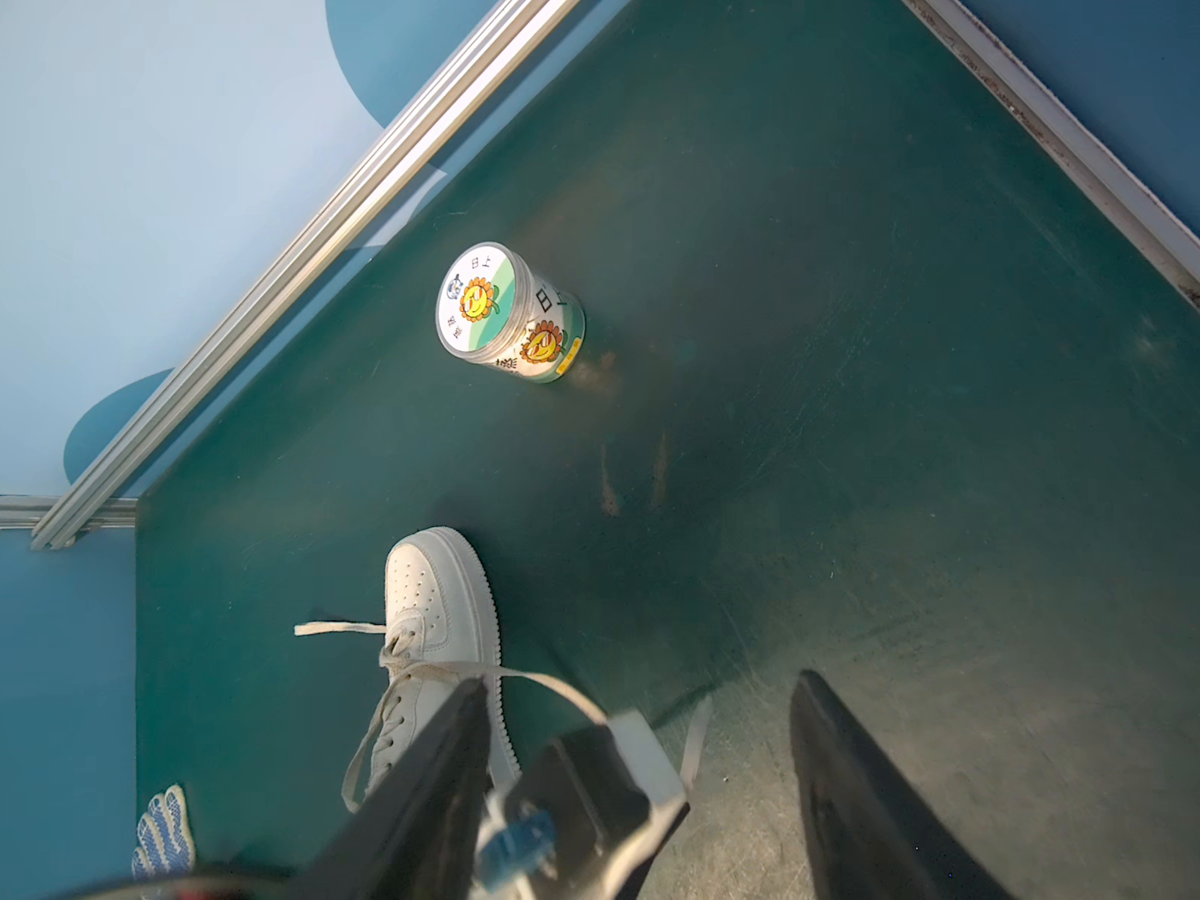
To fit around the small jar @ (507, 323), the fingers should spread 2.8 inches.
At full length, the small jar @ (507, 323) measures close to 4.5 inches.
